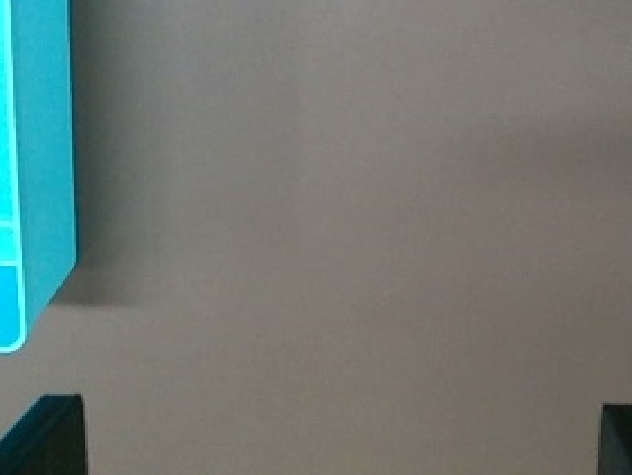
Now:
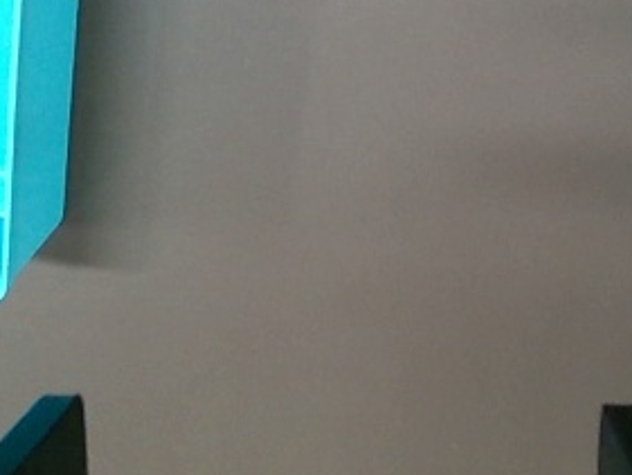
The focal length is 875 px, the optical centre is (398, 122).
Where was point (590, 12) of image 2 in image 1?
[568, 6]
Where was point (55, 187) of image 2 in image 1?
[65, 233]
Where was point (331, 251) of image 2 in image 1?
[341, 267]
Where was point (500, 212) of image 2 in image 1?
[502, 212]
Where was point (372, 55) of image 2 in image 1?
[360, 71]
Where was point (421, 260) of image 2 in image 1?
[430, 266]
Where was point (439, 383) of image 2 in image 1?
[462, 387]
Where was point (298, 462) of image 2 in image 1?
out of view
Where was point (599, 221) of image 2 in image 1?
[601, 211]
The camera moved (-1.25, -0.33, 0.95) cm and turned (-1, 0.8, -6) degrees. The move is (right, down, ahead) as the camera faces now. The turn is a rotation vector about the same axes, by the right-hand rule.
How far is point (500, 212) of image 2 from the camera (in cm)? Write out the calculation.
In image 1: (502, 212)
Lens distortion: small
Without the rotation = (502, 212) rotated by (1, -0.8, 6) degrees = (480, 206)
Shift in x = 480 − 500 = -20 px
Pixels from centre = 480 − 398 = 82 px
Depth = (focal length × move right − pixels from centre × move ahead) / shift = (875 × (-1.25) − 82 × 0.95) / (-20) = (-1093.75 − 77.9) / (-20) = -1171.65 / (-20) = 58.6 cm
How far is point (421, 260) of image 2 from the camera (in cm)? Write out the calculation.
In image 1: (430, 266)
Lens distortion: small
Without the rotation = (430, 266) rotated by (1, -0.8, 6) degrees = (403, 252)
Shift in x = 403 − 421 = -18 px
Pixels from centre = 403 − 398 = 5 px
Depth = (focal length × move right − pixels from centre × move ahead) / shift = (875 × (-1.25) − 5 × 0.95) / (-18) = (-1093.75 − 4.75) / (-18) = -1098.5 / (-18) = 61.0 cm
